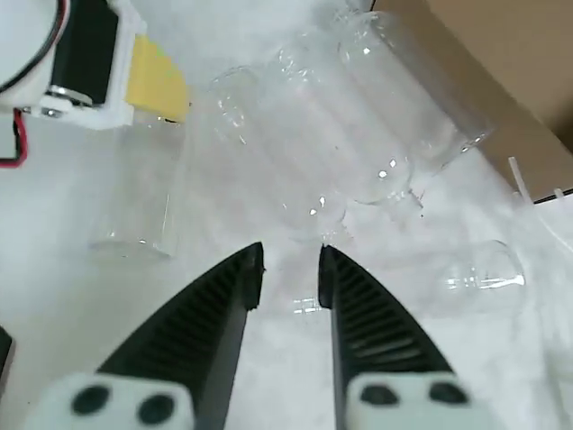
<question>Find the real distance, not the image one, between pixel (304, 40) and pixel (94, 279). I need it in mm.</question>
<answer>207 mm</answer>
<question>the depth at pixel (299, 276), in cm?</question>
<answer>24.4 cm</answer>
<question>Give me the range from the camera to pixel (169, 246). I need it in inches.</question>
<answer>9.9 in</answer>
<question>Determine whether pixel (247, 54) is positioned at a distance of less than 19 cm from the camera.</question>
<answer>nope</answer>
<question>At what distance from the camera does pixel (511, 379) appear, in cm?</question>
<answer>22.3 cm</answer>
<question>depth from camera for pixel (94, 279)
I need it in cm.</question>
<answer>24.7 cm</answer>
